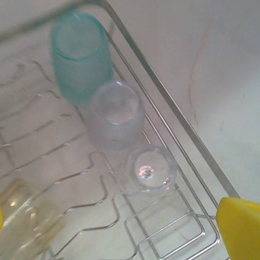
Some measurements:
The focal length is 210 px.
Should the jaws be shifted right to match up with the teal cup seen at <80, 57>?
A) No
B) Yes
A

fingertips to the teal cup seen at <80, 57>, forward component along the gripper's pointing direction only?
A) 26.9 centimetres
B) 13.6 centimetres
B

